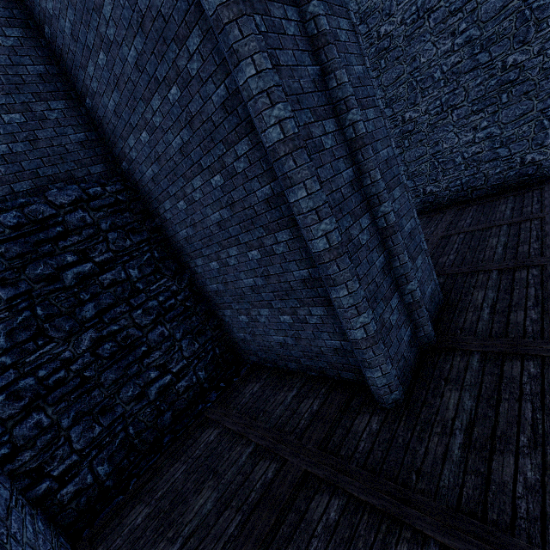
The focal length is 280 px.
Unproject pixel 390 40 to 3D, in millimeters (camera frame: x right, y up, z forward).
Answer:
(4735, 9593, 11266)

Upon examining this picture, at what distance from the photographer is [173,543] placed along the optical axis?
403 centimetres

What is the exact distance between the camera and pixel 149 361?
631 cm

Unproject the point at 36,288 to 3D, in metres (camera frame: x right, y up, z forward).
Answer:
(-4.61, -0.26, 5.32)

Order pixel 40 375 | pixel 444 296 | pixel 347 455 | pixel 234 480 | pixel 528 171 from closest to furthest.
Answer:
pixel 347 455, pixel 234 480, pixel 40 375, pixel 444 296, pixel 528 171

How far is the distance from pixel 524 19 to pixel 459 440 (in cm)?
1309

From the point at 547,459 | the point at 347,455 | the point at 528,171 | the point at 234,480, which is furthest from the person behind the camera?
the point at 528,171

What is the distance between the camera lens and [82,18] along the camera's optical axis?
5.05 metres

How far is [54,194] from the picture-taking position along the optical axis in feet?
19.1

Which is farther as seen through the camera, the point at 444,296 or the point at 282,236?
the point at 444,296

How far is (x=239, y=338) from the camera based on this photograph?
7.46m

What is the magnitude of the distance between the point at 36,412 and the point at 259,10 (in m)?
7.07

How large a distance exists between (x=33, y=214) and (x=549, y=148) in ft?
51.9

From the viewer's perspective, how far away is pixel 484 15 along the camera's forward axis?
9438mm

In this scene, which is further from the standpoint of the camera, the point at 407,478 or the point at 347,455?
the point at 347,455

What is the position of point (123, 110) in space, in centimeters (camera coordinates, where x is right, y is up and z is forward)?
(-312, 339, 566)

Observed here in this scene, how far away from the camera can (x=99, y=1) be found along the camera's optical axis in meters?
4.58

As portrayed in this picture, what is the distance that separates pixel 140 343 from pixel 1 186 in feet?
13.6

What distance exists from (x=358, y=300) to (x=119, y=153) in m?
6.47

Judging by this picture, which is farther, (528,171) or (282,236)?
(528,171)

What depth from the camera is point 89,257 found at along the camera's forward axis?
237 inches

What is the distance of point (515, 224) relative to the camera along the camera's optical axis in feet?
27.1

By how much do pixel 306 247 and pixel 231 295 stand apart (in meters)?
2.83
